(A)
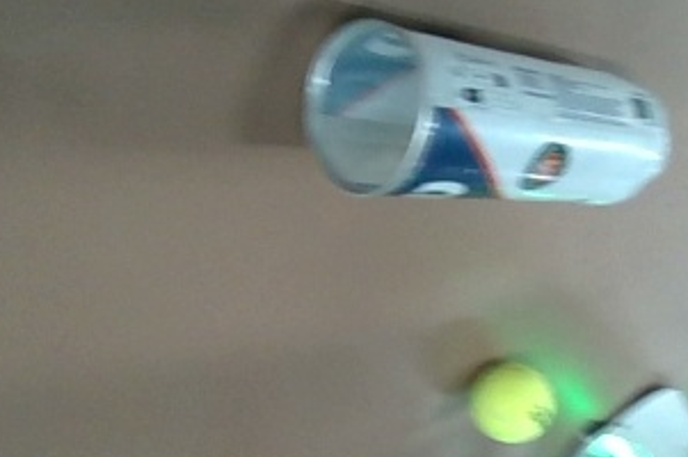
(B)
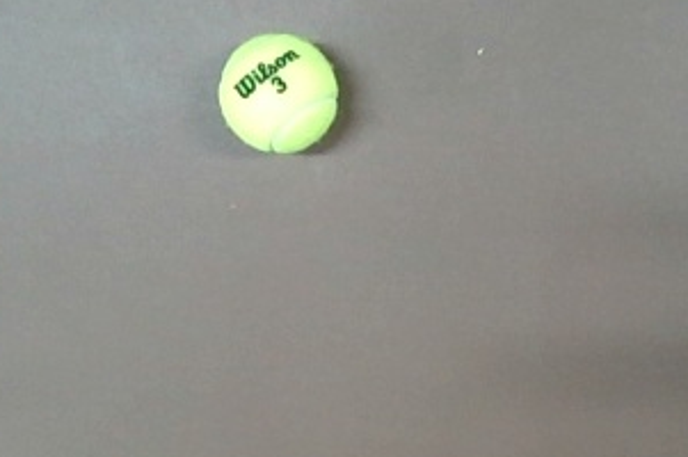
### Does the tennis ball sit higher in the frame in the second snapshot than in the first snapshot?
yes

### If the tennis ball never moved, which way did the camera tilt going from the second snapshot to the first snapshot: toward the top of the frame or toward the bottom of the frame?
toward the top of the frame

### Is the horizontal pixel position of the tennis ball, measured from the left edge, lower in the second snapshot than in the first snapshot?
yes

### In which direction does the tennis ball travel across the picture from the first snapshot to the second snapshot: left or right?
left

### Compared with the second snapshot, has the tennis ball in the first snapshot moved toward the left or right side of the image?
right

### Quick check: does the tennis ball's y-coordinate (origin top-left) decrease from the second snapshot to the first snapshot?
no

